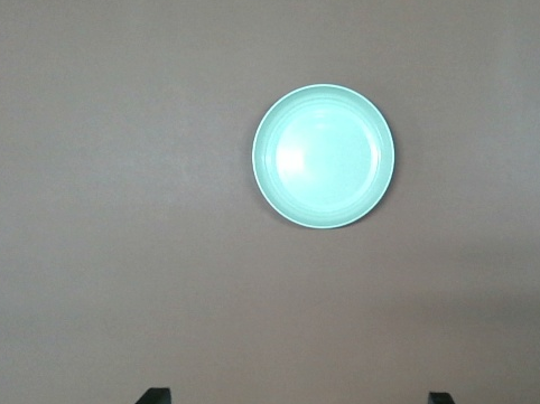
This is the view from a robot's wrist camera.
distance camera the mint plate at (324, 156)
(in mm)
630 mm
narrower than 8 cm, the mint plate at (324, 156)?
nope
